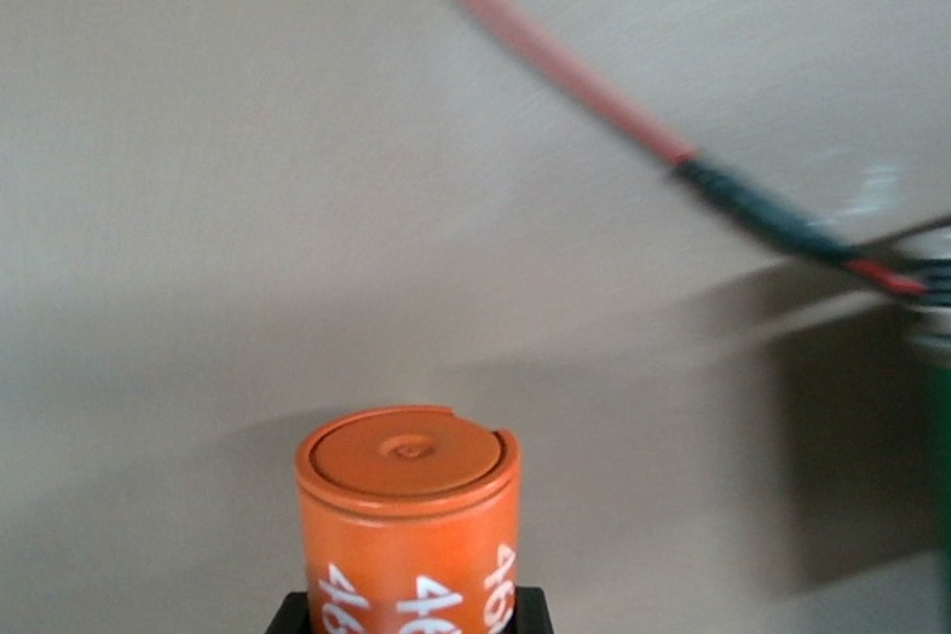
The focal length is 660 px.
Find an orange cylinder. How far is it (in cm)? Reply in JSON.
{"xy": [408, 488], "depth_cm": 12.3}
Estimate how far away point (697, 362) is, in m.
0.204
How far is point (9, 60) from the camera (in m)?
0.161
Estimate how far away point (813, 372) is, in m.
0.208
